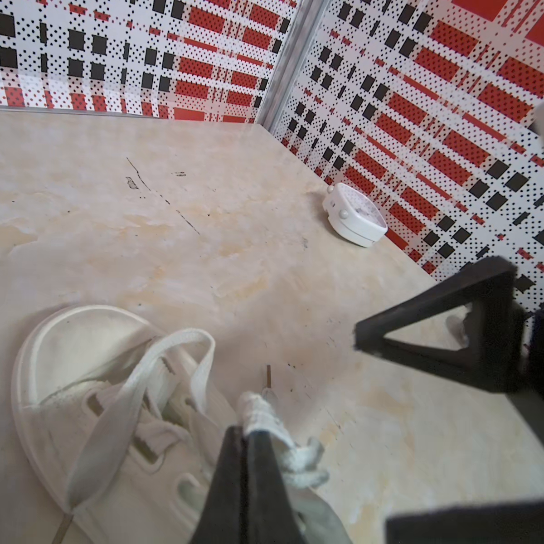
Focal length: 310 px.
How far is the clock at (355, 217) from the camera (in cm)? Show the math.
Real size ≈ 10.2 cm
Edge pixels: (327, 193), (380, 239)
Apparent size = √((380 - 327)² + (239 - 193)²) = 70 px
Depth = focal length × real size / apparent size = 310 × 10.2 / 70 = 45.2 cm
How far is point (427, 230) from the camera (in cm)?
54.8
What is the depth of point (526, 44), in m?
0.410
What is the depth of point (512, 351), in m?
0.152
